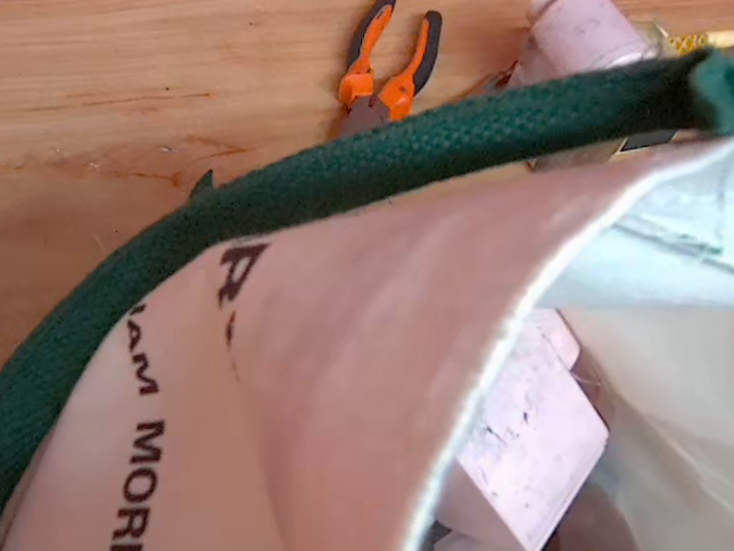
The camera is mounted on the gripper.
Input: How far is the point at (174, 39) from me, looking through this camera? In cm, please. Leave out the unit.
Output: 46.0
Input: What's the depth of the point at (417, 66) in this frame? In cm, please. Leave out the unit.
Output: 47.3
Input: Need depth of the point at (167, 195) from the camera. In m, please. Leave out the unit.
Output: 0.396
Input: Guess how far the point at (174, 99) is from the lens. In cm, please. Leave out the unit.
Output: 43.4
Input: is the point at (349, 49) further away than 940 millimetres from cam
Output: No
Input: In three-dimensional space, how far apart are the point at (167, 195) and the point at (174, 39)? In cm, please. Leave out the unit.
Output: 11.6
